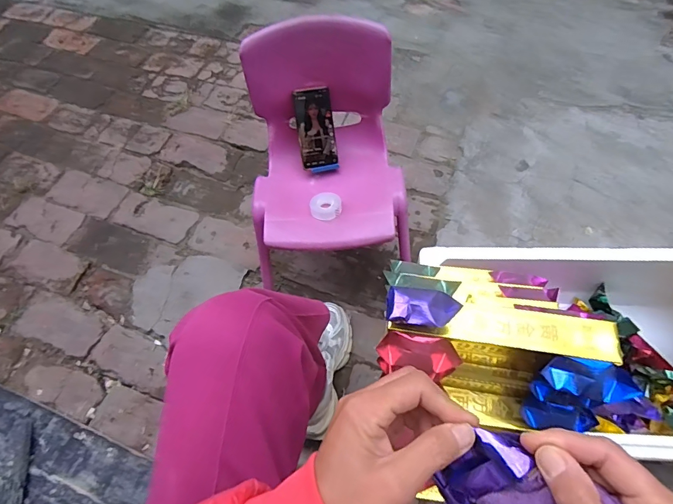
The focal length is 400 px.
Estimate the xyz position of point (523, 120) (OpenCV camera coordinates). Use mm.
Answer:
(525, -372, 1103)

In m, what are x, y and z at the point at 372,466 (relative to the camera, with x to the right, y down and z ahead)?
(0.021, 0.125, 0.243)

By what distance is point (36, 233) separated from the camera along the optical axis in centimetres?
110.1

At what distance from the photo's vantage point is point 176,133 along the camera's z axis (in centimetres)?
121.5

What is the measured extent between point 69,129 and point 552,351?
1441 millimetres

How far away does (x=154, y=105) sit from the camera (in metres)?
1.286

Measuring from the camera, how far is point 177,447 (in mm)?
395

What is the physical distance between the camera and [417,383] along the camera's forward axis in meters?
0.261

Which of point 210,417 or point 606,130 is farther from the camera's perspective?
point 606,130

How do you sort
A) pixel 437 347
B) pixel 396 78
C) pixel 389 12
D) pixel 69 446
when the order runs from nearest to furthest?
pixel 437 347 → pixel 69 446 → pixel 396 78 → pixel 389 12

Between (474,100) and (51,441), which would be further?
(474,100)

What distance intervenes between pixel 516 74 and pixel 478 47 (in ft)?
0.594

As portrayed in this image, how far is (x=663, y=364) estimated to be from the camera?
2.421ft

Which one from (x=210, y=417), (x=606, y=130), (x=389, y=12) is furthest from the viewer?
(x=389, y=12)

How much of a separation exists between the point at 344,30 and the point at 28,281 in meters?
0.996

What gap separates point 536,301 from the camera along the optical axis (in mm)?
576

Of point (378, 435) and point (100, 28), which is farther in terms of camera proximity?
point (100, 28)

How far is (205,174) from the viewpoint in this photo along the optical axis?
1.155 metres

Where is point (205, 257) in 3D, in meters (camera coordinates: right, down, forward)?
(-0.340, 0.013, 1.046)

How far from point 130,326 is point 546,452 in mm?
954

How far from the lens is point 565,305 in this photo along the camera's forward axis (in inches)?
32.20

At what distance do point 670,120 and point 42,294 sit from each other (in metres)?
1.690

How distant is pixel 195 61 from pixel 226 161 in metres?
0.464
